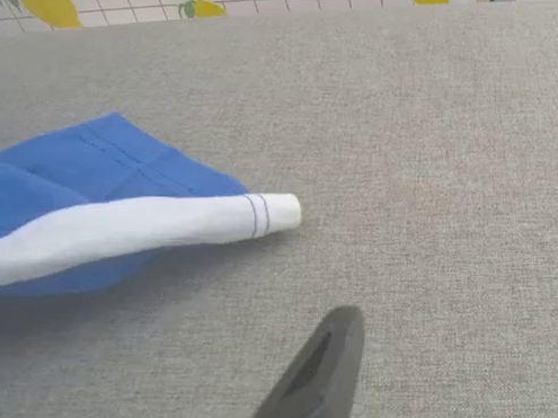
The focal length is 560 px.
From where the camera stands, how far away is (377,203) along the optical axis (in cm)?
23.3

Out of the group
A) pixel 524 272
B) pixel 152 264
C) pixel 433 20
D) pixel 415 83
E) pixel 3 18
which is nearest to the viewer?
pixel 524 272

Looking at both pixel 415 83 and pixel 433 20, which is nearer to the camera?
pixel 415 83

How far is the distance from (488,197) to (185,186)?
0.404 ft

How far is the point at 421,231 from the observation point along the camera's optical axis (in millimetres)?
215

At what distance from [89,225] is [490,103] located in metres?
0.185

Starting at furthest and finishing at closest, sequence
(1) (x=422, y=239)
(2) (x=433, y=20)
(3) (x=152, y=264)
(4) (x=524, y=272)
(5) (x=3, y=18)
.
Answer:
(5) (x=3, y=18) > (2) (x=433, y=20) > (3) (x=152, y=264) > (1) (x=422, y=239) > (4) (x=524, y=272)

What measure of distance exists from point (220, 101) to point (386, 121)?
0.306ft

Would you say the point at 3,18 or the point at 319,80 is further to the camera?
the point at 3,18

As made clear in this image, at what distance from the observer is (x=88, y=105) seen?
1.162 ft

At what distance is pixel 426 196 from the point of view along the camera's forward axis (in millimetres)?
230

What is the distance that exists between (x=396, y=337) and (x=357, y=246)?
46mm

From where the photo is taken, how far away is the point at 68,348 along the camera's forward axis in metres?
0.221

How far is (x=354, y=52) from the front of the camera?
34.5 cm

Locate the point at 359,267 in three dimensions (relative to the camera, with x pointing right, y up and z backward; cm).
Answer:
(3.0, -2.2, -21.0)

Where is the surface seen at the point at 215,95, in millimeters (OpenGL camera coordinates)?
(-30, 60, -332)

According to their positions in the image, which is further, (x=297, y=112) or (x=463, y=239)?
(x=297, y=112)

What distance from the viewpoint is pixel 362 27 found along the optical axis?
1.243ft

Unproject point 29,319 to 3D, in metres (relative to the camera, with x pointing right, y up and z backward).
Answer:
(-0.088, -0.042, -0.237)

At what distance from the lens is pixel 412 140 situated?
0.857ft

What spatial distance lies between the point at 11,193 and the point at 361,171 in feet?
0.413

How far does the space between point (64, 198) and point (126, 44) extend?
0.224 meters

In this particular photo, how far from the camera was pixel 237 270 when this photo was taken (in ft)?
0.742
